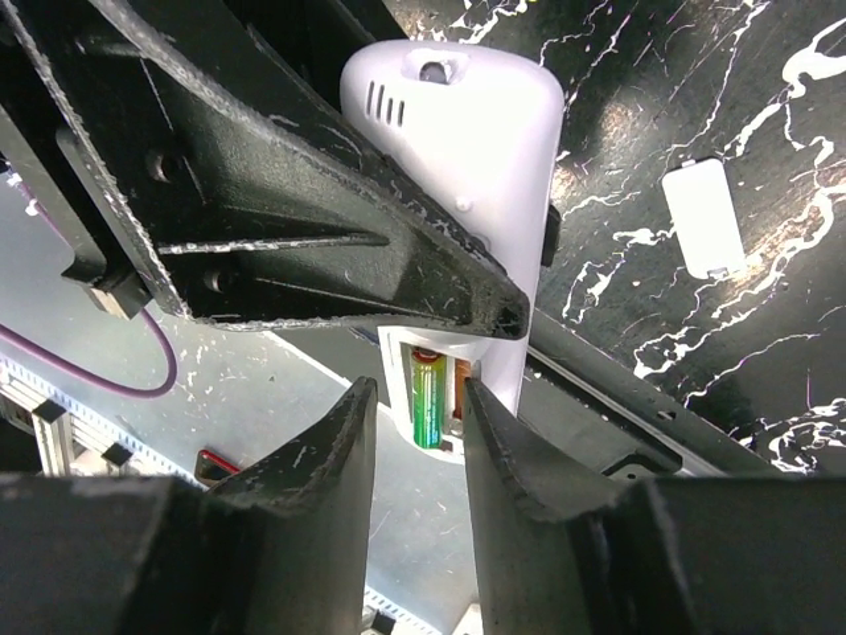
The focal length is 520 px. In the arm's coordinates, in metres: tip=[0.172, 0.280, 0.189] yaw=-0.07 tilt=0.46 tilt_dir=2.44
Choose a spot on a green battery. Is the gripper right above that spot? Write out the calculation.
Green battery: at (427, 364)
Going straight down, the gripper lands at: (425, 384)
Offset right in the picture ≈ 0.001 m
Offset up in the picture ≈ 0.008 m
Picture right, in the arm's axes = (cos(yaw), sin(yaw)) = (cos(-0.07), sin(-0.07)) = (0.998, -0.070)
Picture up, in the arm's axes = (-sin(yaw), cos(yaw)) = (0.070, 0.998)
Move = offset right × picture right + offset up × picture up = 0.001 × (0.998, -0.070) + 0.008 × (0.070, 0.998) = (0.002, 0.008) m
Target = tip + move = (0.172, 0.280) + (0.002, 0.008) = (0.174, 0.288) m
Length of the move = √(0.002² + 0.008²) = 0.008 m
Lined up (within 0.02 m)? 0.008 < 0.02, so yes
